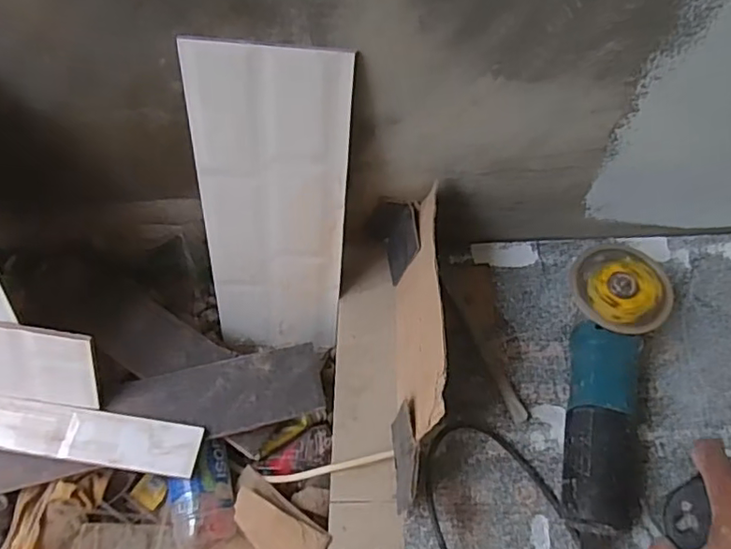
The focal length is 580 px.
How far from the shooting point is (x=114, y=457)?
23.75 inches

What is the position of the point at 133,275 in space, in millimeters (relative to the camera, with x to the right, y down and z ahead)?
(-275, 0, 708)

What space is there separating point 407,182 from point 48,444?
17.41 inches

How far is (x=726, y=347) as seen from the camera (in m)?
0.61

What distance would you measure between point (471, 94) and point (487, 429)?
329 millimetres

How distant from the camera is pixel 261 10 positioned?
0.44 meters

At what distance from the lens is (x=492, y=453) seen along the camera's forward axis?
1.911 feet

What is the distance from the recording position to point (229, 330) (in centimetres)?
71.8

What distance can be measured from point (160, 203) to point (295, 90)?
0.831 feet

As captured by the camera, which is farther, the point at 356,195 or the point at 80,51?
the point at 356,195

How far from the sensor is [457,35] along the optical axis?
1.449 ft

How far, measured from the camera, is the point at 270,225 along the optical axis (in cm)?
59.9

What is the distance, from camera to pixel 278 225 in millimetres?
598

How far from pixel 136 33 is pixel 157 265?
1.088ft

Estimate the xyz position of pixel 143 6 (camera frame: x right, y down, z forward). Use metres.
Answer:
(-0.166, -0.203, 0.436)

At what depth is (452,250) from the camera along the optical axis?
27.15 inches

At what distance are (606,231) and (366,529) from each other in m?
0.42

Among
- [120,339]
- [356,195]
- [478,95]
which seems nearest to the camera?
[478,95]

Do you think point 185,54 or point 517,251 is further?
point 517,251

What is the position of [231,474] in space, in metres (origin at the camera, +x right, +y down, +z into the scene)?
(-0.142, 0.212, 0.644)

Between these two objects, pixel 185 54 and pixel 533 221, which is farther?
pixel 533 221

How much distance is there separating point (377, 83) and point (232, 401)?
1.191 feet

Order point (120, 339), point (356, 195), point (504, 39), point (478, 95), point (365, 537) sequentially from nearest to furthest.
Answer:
point (504, 39), point (478, 95), point (365, 537), point (356, 195), point (120, 339)
